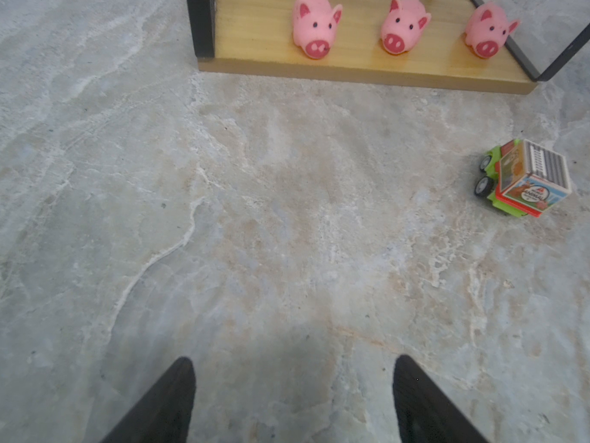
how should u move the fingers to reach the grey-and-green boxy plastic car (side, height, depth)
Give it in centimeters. right by 13; up by 3; forward by 9
